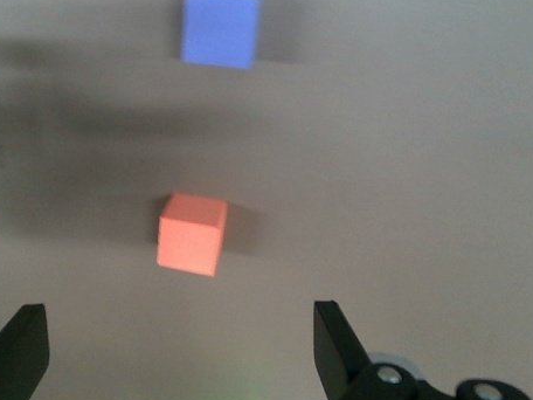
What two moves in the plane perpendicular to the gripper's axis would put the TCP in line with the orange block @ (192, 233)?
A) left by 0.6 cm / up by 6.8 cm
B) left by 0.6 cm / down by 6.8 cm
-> B
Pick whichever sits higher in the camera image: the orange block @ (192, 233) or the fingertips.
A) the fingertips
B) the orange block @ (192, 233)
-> B
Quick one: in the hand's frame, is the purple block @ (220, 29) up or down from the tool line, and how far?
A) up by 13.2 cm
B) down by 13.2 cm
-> A
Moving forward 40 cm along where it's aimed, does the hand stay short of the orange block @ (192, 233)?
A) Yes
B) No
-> B
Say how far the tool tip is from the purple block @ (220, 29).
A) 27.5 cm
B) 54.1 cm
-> A
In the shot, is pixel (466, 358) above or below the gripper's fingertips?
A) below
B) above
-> A
